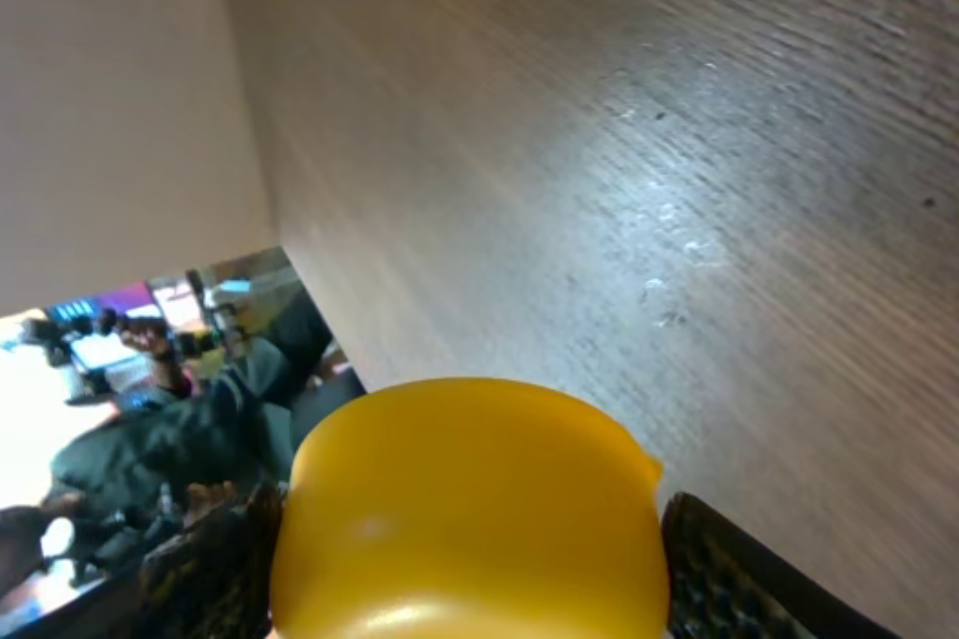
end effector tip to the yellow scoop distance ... 0.021 meters.
